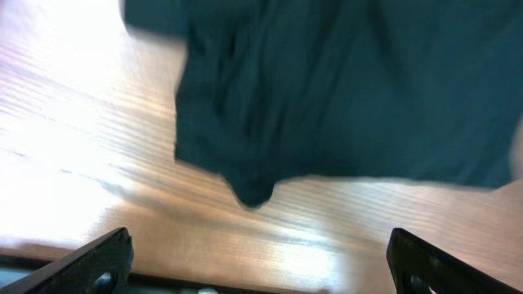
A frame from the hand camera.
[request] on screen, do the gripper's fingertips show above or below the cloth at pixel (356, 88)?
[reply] Below
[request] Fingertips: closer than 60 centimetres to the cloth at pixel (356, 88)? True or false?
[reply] True
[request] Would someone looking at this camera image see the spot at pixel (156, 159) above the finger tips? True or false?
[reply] True
